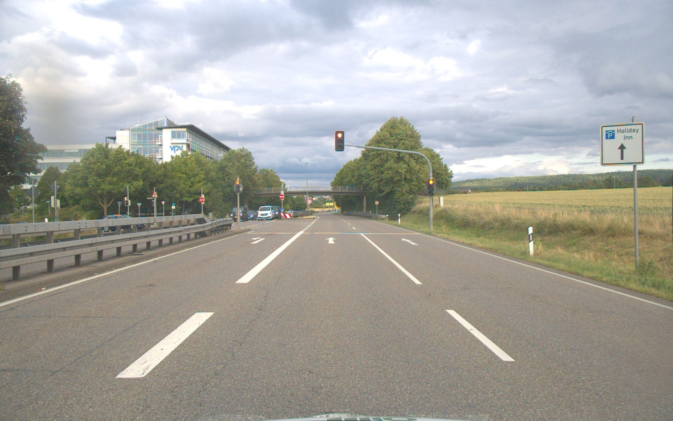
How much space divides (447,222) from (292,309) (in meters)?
41.1

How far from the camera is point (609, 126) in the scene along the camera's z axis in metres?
14.3

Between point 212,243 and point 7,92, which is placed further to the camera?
point 7,92

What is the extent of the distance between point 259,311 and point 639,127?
509 inches

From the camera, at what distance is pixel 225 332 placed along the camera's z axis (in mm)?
6972

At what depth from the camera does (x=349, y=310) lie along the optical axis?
8440 mm

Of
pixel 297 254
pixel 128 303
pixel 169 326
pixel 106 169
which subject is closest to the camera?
pixel 169 326

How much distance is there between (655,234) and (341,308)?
1479 cm

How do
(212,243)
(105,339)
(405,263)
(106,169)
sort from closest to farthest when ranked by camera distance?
(105,339) < (405,263) < (212,243) < (106,169)

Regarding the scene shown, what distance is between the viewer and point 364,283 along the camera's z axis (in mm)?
11310

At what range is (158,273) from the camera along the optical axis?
12873 millimetres

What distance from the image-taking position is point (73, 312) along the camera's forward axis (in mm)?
8161

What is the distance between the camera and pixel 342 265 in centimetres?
1491

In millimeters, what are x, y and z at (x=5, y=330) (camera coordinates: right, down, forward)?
(-4154, 1455, 6988)

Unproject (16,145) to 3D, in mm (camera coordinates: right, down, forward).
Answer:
(-17472, -3141, 30358)

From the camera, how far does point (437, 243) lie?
80.7ft

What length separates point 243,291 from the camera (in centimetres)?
1018

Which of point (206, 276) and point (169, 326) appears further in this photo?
point (206, 276)

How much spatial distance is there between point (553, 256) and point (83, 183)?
232 ft

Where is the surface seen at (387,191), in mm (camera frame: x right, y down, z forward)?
(6260, -2014, 77036)

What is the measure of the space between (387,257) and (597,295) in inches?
313

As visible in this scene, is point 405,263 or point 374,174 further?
point 374,174

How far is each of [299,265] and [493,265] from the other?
17.4 feet
